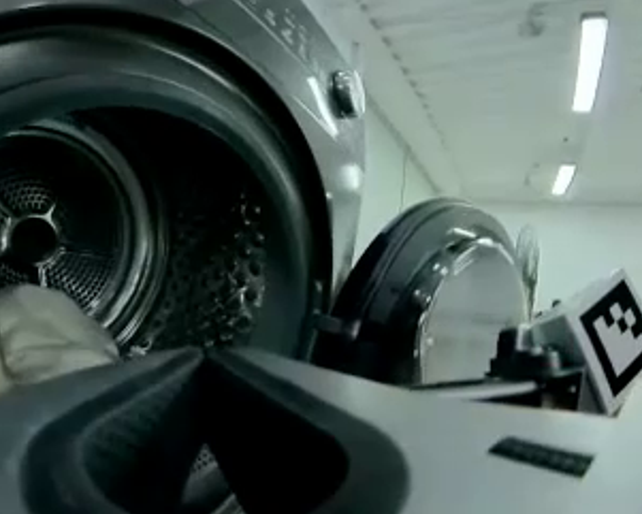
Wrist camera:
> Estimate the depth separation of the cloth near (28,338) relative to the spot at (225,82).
3.6 centimeters
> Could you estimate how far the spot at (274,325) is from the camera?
39.2 centimeters
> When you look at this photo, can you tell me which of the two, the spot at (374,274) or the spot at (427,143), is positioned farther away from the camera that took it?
the spot at (427,143)
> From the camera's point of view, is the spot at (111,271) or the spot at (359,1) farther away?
the spot at (359,1)
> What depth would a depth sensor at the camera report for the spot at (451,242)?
45.6 centimeters
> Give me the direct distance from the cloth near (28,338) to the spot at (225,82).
34.0 centimeters
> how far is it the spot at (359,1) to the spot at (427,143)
232.7 centimeters
